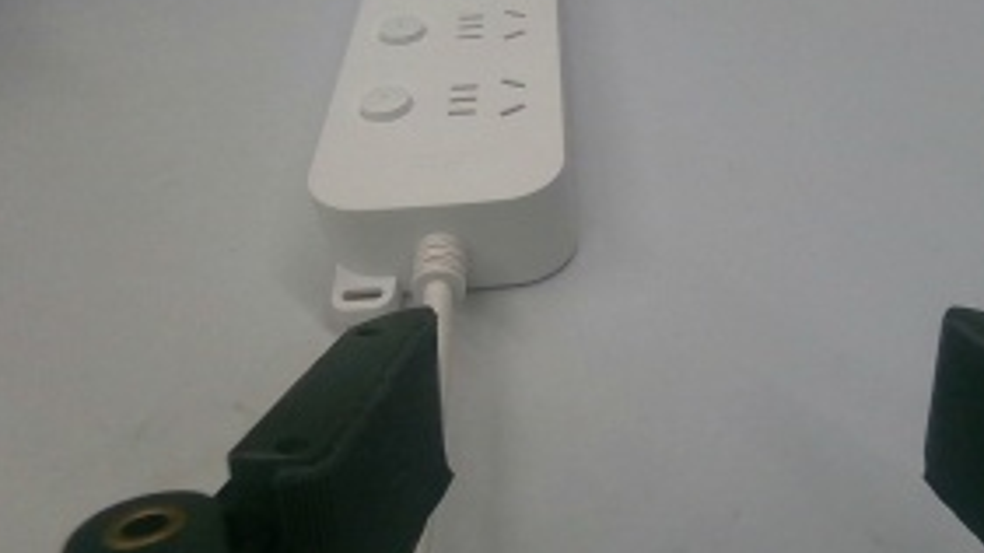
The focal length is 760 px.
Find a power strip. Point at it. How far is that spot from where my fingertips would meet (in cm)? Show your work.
Where the fingertips would meet: pixel (661, 352), depth: about 11.2 cm
Power strip: pixel (439, 159), depth: about 19.9 cm
Forward = object depth - fingertip depth = 19.9 - 11.2 = 8.7 cm
Right of the fingertips: about -5.1 cm
Down from the fingertips: about -4.5 cm
Straight-line distance = sqrt(forward^2 + right^2 + down^2) = sqrt(8.7^2 + (-5.1)^2 + (-4.5)^2) = 11.0 cm
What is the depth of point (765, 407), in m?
0.18
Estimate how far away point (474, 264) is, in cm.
20.1
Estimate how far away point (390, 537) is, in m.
0.08
